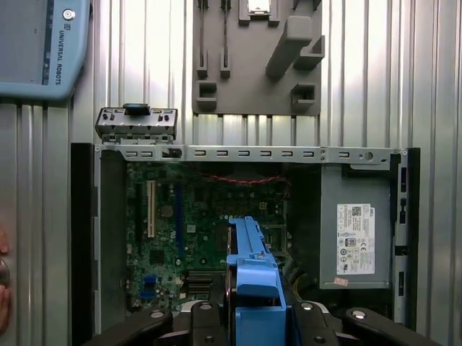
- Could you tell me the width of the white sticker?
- 4.3 cm
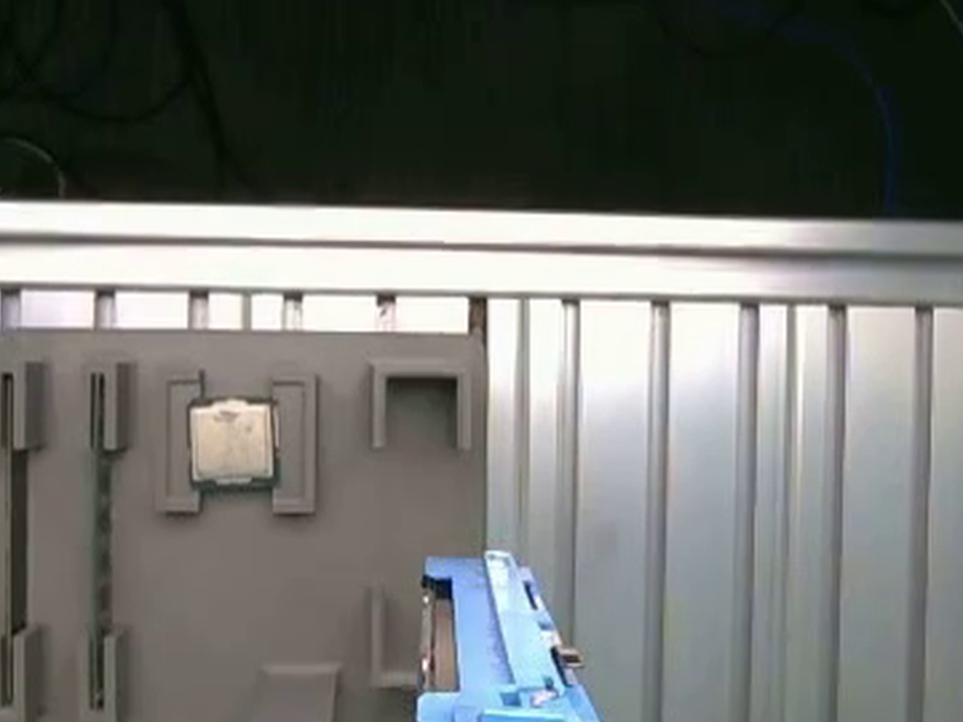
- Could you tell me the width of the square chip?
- 3.4 cm
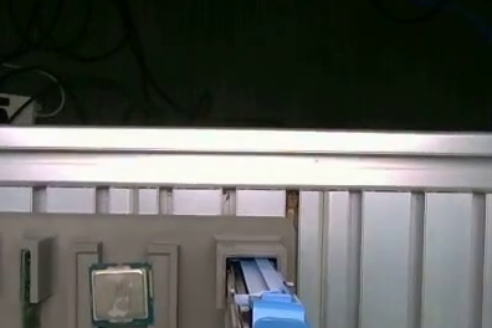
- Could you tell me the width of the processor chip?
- 3.5 cm
